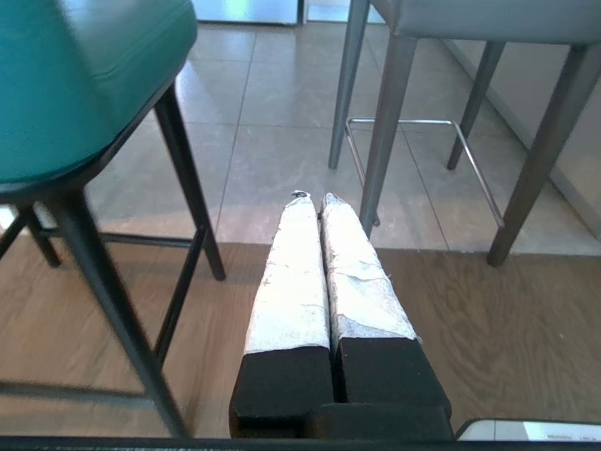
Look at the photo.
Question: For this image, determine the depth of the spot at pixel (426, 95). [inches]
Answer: The distance from the camera to the spot at pixel (426, 95) is 67.8in.

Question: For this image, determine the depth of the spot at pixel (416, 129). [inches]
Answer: The distance from the camera to the spot at pixel (416, 129) is 60.2in.

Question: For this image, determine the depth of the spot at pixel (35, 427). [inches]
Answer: The distance from the camera to the spot at pixel (35, 427) is 27.3in.

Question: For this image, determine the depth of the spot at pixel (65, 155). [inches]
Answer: The distance from the camera to the spot at pixel (65, 155) is 12.5in.

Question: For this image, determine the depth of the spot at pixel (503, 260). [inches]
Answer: The distance from the camera to the spot at pixel (503, 260) is 40.2in.

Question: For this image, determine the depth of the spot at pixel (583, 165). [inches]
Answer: The distance from the camera to the spot at pixel (583, 165) is 43.3in.

